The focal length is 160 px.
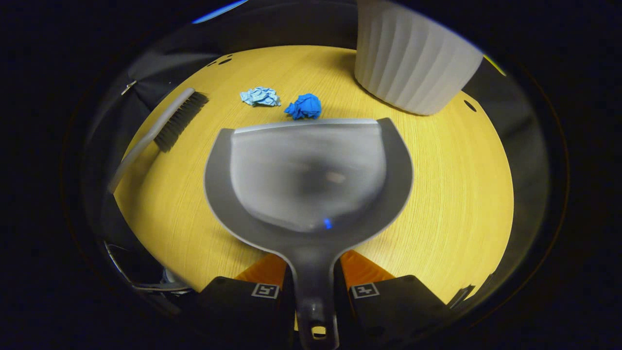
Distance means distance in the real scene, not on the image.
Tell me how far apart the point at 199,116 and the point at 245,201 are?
0.226 metres

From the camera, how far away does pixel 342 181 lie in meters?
0.168

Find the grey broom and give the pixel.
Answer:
(160,130)

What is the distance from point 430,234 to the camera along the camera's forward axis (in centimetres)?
14.6

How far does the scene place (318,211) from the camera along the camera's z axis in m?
0.159

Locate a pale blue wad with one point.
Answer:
(260, 96)

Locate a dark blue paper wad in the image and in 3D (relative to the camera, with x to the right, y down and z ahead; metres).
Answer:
(303, 106), at (-0.011, -0.112, 0.191)

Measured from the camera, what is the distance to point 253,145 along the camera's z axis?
178 millimetres

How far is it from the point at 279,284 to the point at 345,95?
0.289m

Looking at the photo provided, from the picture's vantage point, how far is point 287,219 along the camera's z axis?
157 millimetres

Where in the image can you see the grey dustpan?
(308,175)

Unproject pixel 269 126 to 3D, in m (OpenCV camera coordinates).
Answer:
(-0.052, -0.074, 0.177)

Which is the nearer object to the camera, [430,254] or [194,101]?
[430,254]

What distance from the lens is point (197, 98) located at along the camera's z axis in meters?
0.205

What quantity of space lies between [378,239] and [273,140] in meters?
0.180

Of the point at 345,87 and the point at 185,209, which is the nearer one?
the point at 185,209

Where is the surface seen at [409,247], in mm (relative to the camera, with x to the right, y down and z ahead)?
(119, 94, 144)

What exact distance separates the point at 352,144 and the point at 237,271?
0.738 feet

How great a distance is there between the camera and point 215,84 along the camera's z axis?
0.842 ft

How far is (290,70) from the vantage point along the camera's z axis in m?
0.256

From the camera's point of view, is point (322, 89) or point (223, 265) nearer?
point (223, 265)
